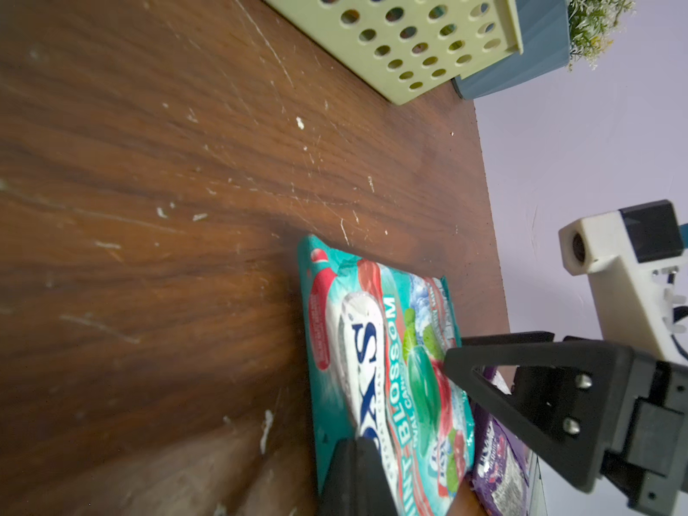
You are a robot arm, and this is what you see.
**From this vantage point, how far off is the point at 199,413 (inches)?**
3.2in.

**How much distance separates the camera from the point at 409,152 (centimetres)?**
24.0cm.

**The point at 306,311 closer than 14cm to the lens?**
Yes.

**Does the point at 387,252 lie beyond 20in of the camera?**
No.

